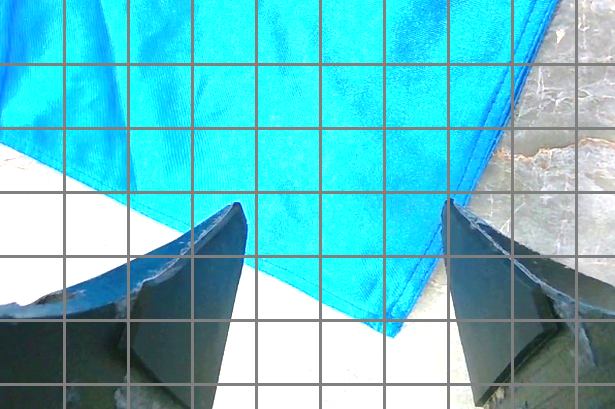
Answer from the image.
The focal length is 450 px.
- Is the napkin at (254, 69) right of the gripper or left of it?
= left
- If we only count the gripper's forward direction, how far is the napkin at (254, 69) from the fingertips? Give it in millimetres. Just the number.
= 73
